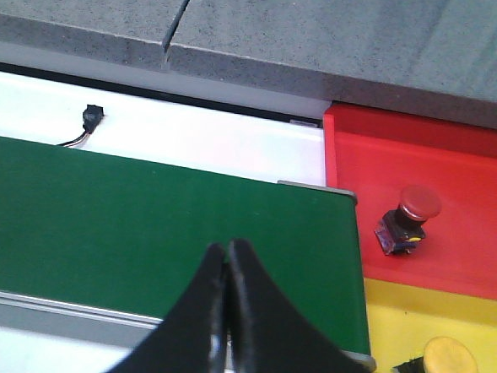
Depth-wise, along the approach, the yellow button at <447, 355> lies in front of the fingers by 134 millimeters.
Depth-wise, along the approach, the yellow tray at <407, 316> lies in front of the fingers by 223 millimeters.
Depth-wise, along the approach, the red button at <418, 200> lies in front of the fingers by 263 millimeters.
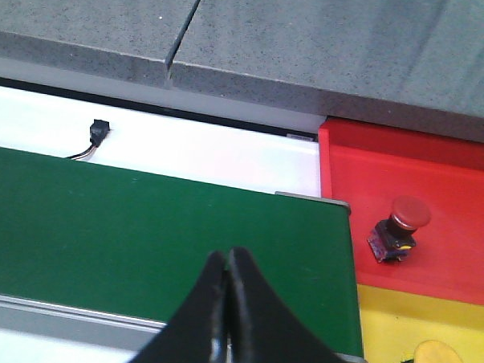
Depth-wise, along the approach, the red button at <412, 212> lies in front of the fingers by 262 millimeters.
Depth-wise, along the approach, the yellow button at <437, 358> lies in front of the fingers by 134 millimeters.
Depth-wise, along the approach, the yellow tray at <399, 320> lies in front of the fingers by 223 millimeters.
